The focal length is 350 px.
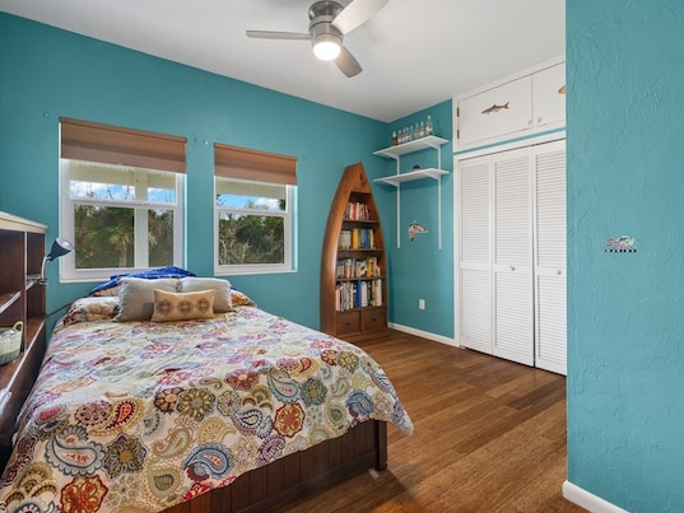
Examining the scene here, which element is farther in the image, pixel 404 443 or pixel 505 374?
pixel 505 374

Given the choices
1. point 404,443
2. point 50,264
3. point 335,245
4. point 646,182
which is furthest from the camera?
point 335,245

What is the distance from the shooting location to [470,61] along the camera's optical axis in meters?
3.12

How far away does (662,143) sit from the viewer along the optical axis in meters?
1.38

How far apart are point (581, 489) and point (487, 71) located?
3270mm

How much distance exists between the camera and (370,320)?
4.26 meters

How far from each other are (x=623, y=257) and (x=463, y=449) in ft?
4.28

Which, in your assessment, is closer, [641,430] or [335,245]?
[641,430]

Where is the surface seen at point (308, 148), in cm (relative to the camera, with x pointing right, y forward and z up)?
(-38, 391, 123)

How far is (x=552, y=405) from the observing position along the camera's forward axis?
258cm

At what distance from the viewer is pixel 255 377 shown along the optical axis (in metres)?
1.46

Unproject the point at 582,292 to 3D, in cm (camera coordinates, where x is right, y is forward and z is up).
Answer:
(108, 162, -16)

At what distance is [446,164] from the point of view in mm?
3987

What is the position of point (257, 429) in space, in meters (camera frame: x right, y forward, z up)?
(-0.34, 1.39, -0.69)

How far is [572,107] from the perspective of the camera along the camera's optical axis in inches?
64.2

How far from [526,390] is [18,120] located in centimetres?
434

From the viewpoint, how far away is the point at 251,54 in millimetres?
2889

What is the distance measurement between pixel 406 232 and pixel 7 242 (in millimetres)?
3762

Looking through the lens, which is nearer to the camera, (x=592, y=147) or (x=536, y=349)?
(x=592, y=147)

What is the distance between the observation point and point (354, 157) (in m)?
4.33

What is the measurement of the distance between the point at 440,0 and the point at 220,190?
2391 millimetres

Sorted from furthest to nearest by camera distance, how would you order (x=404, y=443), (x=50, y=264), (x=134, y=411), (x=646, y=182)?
(x=50, y=264), (x=404, y=443), (x=646, y=182), (x=134, y=411)

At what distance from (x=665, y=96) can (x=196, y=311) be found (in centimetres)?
267
